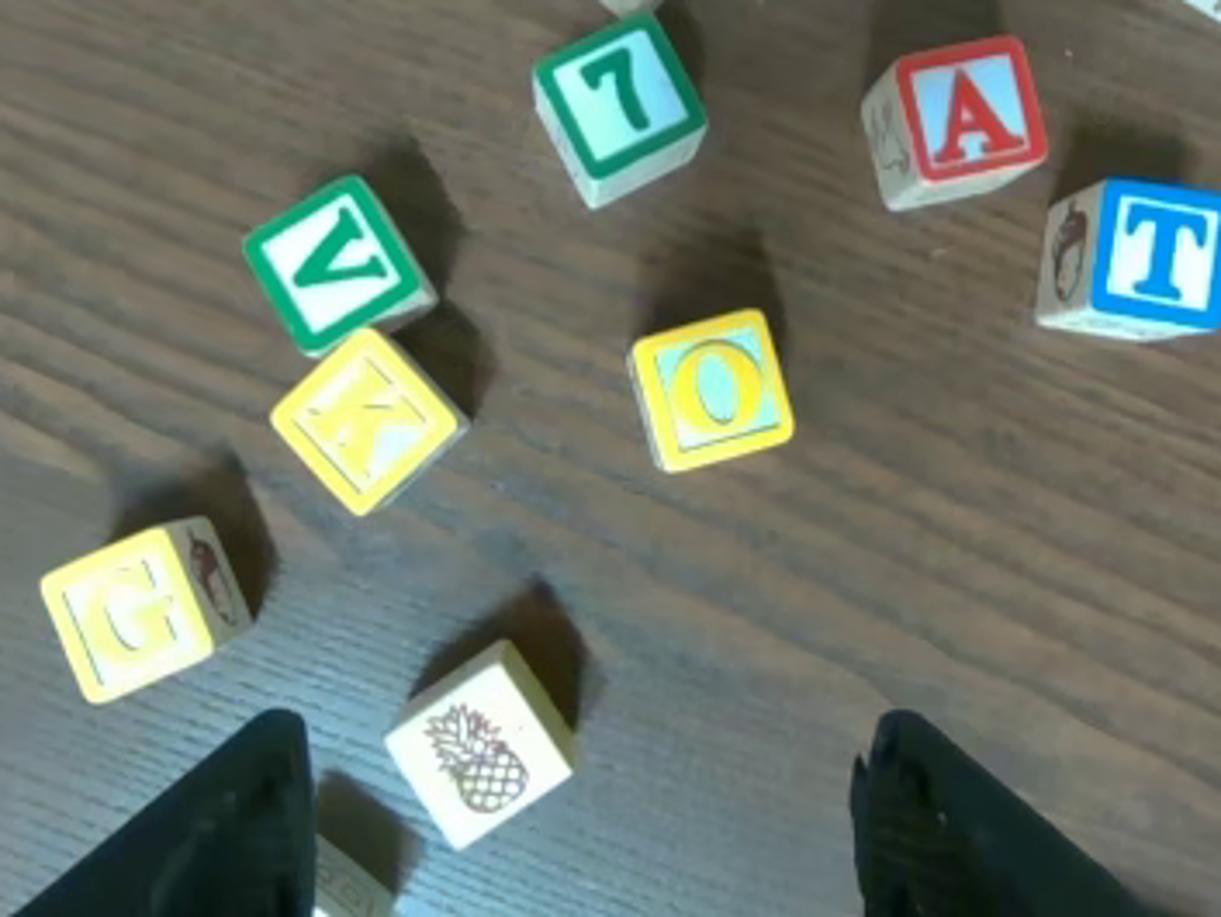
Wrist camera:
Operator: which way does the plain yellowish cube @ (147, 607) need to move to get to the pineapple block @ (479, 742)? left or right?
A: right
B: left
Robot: A
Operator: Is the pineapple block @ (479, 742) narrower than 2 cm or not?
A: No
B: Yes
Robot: A
